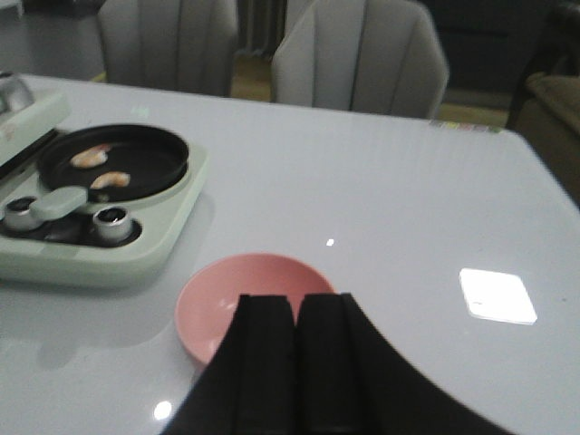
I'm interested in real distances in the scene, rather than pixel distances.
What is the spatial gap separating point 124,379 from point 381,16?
1.195 m

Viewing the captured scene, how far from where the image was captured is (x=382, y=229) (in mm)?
576

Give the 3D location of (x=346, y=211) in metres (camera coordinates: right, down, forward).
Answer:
(0.081, 0.006, 0.606)

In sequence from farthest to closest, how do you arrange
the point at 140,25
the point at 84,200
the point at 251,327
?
the point at 140,25, the point at 84,200, the point at 251,327

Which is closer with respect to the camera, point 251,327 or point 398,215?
point 251,327

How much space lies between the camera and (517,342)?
428mm

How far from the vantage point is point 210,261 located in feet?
1.638

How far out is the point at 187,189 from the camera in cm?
51.1

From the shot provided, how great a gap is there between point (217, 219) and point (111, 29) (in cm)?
123.5

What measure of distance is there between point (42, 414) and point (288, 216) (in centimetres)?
34.4

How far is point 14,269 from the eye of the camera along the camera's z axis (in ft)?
1.347

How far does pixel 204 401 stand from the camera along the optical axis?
75 mm

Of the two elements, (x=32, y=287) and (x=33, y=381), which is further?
(x=32, y=287)

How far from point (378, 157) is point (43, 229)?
1.711 ft

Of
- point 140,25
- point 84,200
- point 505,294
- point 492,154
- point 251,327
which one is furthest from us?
point 140,25

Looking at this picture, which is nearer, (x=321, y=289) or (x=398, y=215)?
(x=321, y=289)

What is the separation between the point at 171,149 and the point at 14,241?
0.221 meters

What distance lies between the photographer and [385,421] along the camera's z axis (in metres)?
0.067

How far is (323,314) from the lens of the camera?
0.338 ft

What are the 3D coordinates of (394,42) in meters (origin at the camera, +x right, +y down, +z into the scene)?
(0.302, -0.463, 1.262)

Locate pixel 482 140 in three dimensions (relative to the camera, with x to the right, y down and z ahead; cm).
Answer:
(37.2, -12.8, 85.7)

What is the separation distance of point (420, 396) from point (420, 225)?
1.772 feet

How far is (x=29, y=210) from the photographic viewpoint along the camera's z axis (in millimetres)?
382
